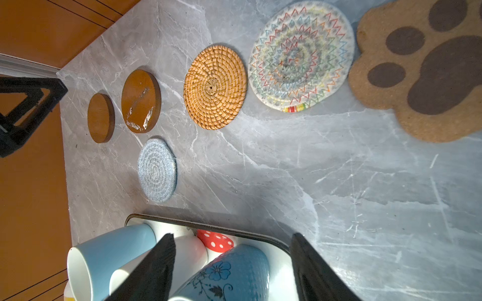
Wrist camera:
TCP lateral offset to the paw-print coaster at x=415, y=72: right: 148 millimeters
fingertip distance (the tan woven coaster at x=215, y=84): 194 millimeters
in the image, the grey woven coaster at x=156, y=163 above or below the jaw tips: above
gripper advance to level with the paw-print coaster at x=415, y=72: 84 millimeters
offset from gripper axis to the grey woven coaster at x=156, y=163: left: 139 millimeters / down: 78 millimeters
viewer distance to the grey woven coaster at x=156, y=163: 307 millimeters
